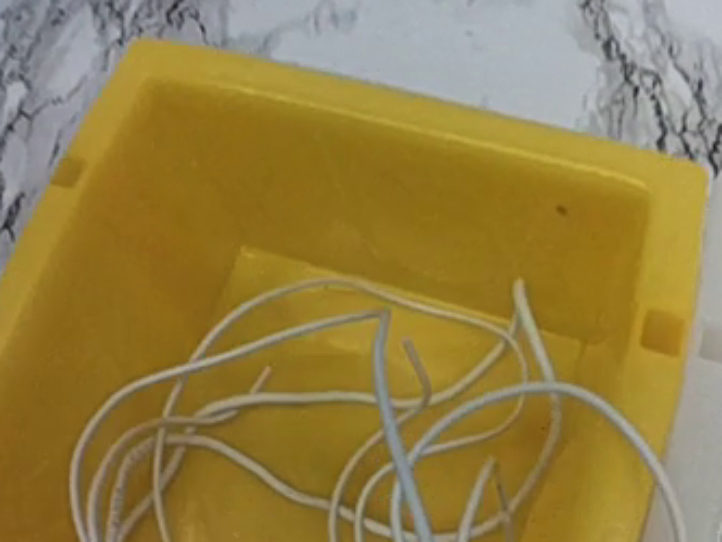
How much distance separates the camera from pixel (601, 298)?
A: 16 centimeters
B: 10 centimeters
C: 24 centimeters
A
please estimate depth for pixel (37, 44)
A: 27 centimeters
B: 9 centimeters
C: 16 centimeters
D: 45 centimeters
A
distance camera pixel (553, 332)
A: 9 centimeters
B: 18 centimeters
C: 73 centimeters
D: 37 centimeters
B
How far is pixel (265, 517) from where the picture was taken?
A: 29 centimeters
B: 48 centimeters
C: 18 centimeters
D: 78 centimeters
C
What distance is there between pixel (265, 517) and pixel (37, 44)?
A: 20 centimeters
B: 12 centimeters
A
the depth at pixel (20, 432)?
A: 13 centimeters
B: 7 centimeters
A
What's the z-distance of pixel (668, 31) from the camera?
A: 41 centimeters
B: 23 centimeters
B
Between pixel (553, 332) and pixel (668, 31), how far is it?
A: 4 centimeters
B: 12 centimeters
C: 23 centimeters
D: 7 centimeters
B
